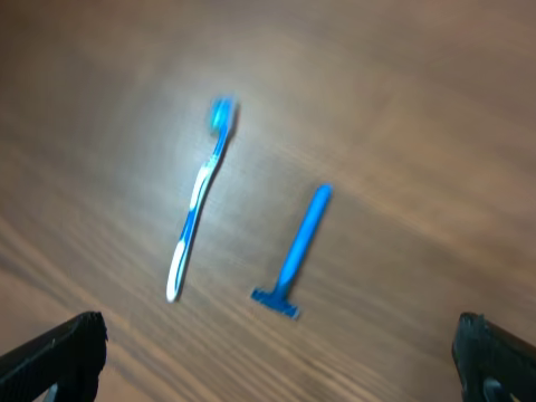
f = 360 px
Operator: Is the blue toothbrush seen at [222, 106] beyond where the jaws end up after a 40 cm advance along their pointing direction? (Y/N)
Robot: N.
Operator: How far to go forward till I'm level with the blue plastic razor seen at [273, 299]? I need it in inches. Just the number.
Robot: 6.4
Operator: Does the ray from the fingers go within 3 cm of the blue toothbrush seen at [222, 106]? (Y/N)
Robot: N.
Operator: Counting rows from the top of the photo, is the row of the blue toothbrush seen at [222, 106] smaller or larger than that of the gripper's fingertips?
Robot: Smaller.
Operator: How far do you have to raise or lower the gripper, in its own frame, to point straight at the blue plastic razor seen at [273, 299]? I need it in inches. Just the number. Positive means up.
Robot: -5.2
